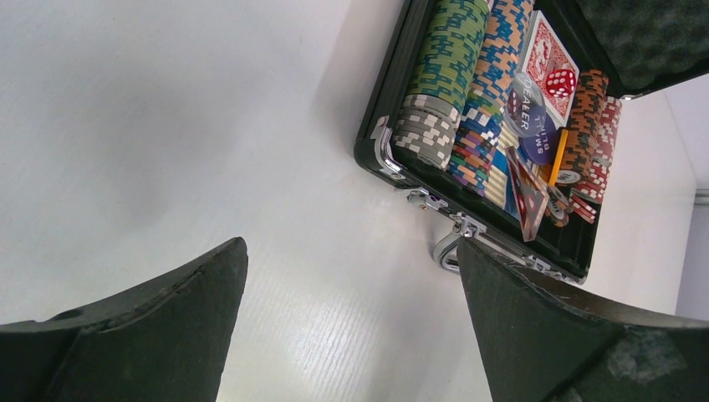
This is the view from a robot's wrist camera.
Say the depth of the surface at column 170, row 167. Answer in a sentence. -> That's 16.2 cm.
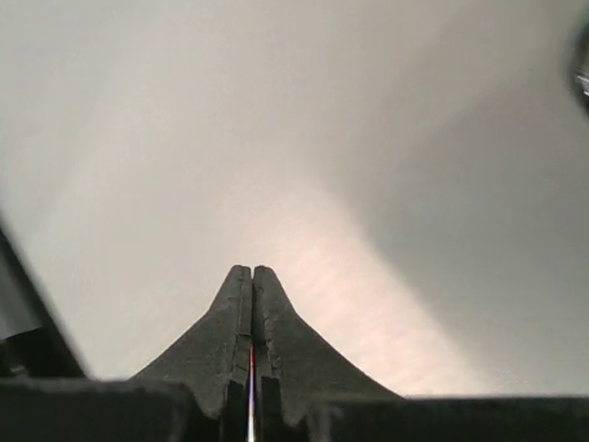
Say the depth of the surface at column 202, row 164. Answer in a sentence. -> That's 20.6 cm.
